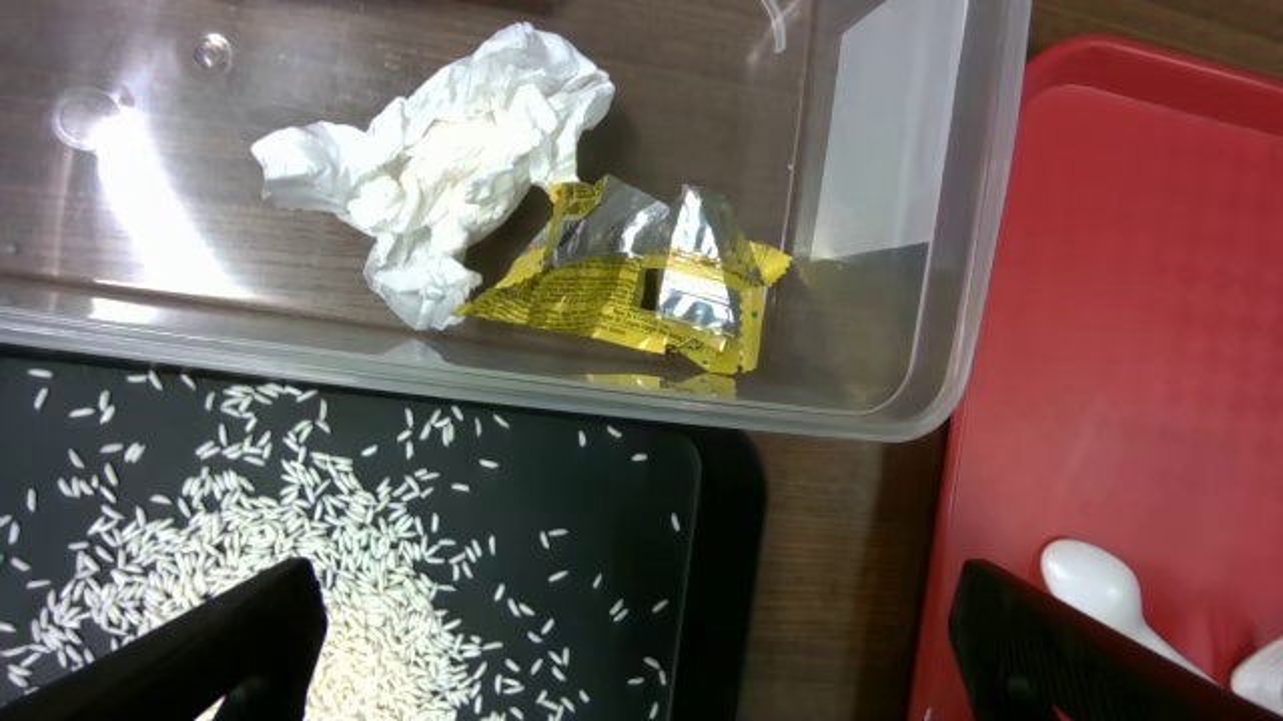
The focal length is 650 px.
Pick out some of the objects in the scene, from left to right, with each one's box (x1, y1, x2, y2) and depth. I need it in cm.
clear plastic bin: [0, 0, 1028, 439]; 20.2 cm
black tray: [0, 348, 766, 719]; 23.6 cm
crumpled white tissue: [251, 24, 613, 330]; 19.2 cm
yellow snack wrapper: [459, 176, 790, 375]; 18.9 cm
red tray: [910, 38, 1283, 721]; 27.9 cm
white plastic spoon: [1040, 539, 1211, 681]; 26.9 cm

